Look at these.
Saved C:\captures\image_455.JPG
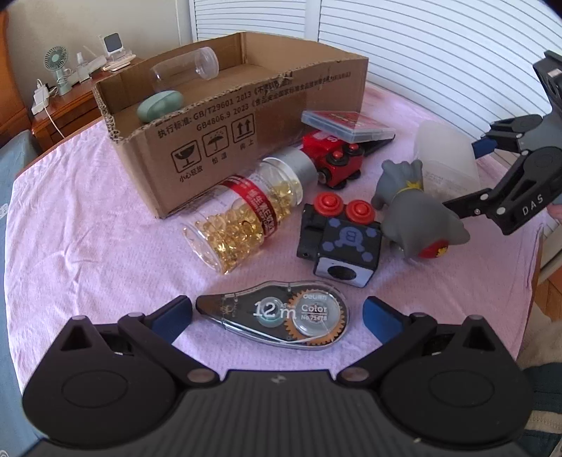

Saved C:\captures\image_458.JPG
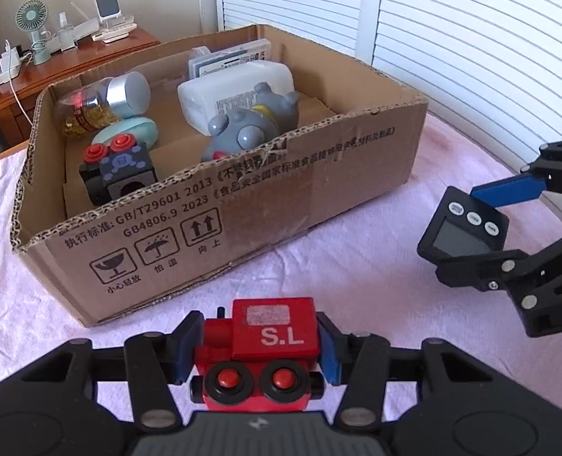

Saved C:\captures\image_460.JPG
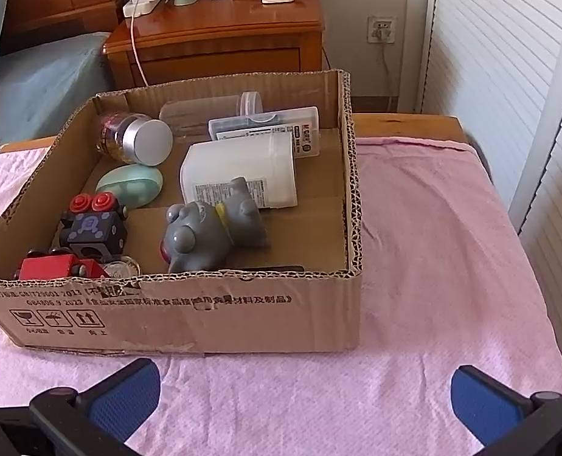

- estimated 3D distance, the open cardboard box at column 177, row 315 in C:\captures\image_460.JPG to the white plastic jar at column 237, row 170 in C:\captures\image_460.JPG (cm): 12.1
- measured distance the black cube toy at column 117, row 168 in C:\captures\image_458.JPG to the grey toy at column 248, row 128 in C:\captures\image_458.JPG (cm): 9.0
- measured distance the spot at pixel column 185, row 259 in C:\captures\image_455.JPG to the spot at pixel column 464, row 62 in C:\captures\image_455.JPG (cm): 58.6
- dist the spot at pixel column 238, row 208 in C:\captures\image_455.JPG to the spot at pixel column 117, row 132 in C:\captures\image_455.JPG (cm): 9.4
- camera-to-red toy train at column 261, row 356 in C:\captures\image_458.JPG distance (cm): 12.0
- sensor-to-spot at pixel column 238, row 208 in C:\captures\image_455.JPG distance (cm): 14.2
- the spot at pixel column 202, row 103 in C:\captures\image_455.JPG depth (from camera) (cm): 14.6
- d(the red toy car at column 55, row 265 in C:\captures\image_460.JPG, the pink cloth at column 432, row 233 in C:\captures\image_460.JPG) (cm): 27.3
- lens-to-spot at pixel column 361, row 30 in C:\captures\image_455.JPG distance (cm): 45.0
